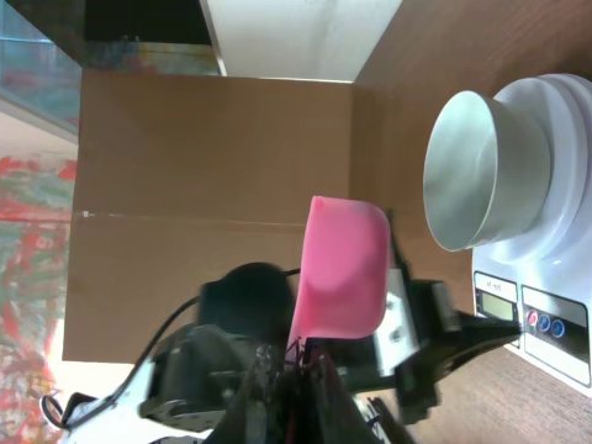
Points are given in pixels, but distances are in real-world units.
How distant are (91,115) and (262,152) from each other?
485mm

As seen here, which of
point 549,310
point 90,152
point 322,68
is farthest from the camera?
point 90,152

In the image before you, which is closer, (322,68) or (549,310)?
(549,310)

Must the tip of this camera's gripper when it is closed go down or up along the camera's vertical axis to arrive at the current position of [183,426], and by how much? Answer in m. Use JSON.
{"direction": "down", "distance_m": 0.118}

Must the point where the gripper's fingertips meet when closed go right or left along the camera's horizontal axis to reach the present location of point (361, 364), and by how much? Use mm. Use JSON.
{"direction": "right", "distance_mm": 47}

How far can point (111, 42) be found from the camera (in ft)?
3.725

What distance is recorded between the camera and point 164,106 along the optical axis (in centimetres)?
112.0

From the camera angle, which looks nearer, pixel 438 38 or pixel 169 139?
pixel 438 38

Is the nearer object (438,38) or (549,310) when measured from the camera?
(549,310)

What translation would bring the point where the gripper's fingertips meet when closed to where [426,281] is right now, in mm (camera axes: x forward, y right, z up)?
(146, 78, -2)

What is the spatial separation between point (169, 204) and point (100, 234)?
20.8cm

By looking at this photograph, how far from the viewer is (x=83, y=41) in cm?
113.3

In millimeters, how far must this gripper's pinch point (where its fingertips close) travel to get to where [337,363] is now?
209

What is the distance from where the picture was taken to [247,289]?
26.1cm

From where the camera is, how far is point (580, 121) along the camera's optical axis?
0.819ft

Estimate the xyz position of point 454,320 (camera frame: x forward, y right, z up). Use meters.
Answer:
(0.239, 0.095, -0.059)

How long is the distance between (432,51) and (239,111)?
66.0 centimetres

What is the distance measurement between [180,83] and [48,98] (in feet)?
3.633

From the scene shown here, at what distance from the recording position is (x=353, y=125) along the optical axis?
1118mm

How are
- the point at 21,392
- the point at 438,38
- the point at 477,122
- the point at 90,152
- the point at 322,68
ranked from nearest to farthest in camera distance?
the point at 477,122, the point at 438,38, the point at 322,68, the point at 90,152, the point at 21,392

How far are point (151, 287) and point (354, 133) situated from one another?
2.307 feet

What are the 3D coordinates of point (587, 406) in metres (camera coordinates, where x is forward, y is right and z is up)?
(0.272, 0.202, -0.128)

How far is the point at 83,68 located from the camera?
1128 millimetres

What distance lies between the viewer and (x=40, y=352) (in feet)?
8.381

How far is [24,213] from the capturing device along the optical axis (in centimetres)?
257.6

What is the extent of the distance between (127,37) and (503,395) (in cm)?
121.0

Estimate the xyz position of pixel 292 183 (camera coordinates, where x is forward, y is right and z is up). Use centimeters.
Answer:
(112.6, -0.8, 10.9)
